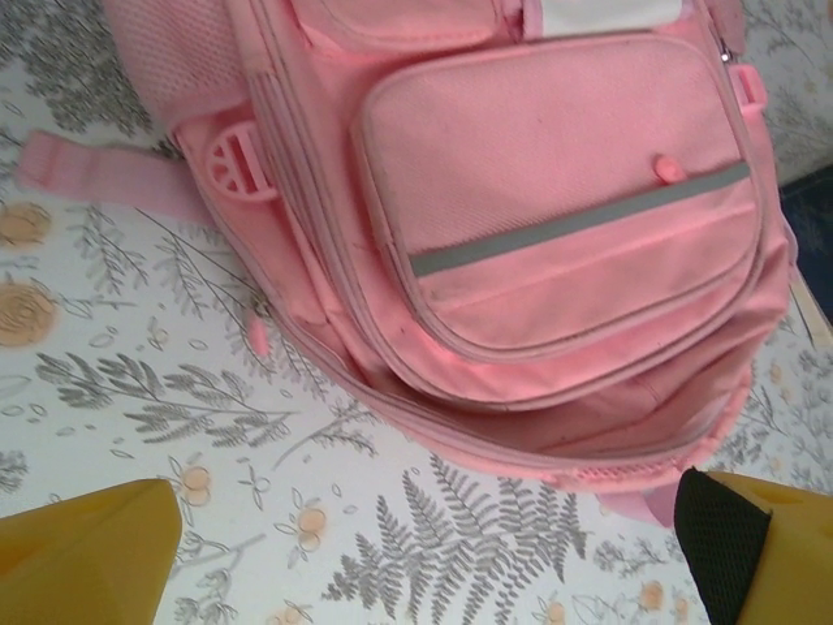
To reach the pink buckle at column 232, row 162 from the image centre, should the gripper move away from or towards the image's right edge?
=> Away from
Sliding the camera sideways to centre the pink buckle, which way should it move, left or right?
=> Left
